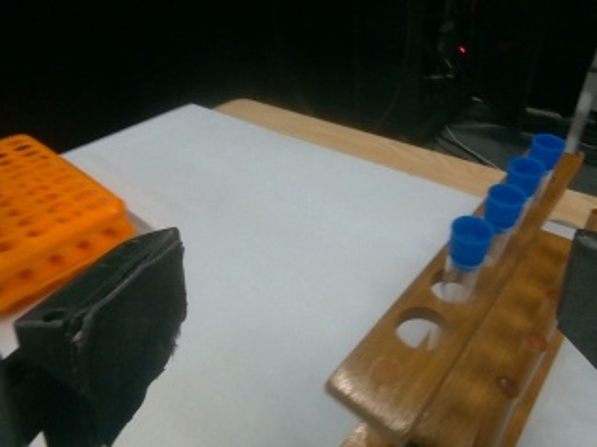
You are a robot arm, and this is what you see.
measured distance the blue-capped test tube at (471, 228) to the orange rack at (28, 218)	0.339 meters
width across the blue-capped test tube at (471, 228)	0.013 meters
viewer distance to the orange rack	0.323 meters
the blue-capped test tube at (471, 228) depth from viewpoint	0.163 meters
